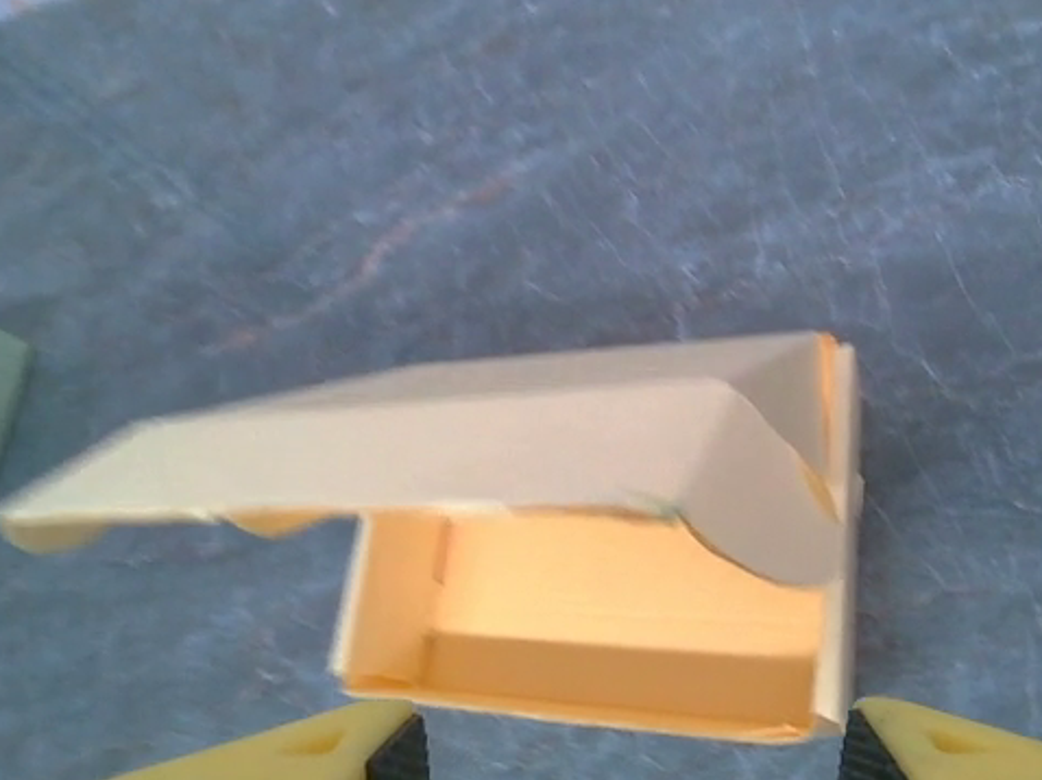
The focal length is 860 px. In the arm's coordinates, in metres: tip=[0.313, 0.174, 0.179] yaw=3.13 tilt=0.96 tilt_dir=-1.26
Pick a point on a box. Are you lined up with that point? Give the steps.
Box: at (580, 552)
Where the gripper would land, going straight down: (878, 777)
Error right in the image: about -0.090 m
Error up in the image: about 0.071 m
Image right, in the arm's axes = (cos(yaw), sin(yaw)) = (cos(3.13), sin(3.13)) = (-1.000, 0.012)
Image up, in the arm's axes = (-sin(yaw), cos(yaw)) = (-0.012, -1.000)
Move = error right * image right + error up * image up = -0.090 * (-1.000, 0.012) + 0.071 * (-0.012, -1.000) = (0.089, -0.072) m
New position = tip + move = (0.313, 0.174) + (0.089, -0.072) = (0.402, 0.102) m
Distance to move = sqrt(0.089^2 + (-0.072)^2) = 0.114 m
Lined up (within 0.02 m)? 0.114 >= 0.02, so no
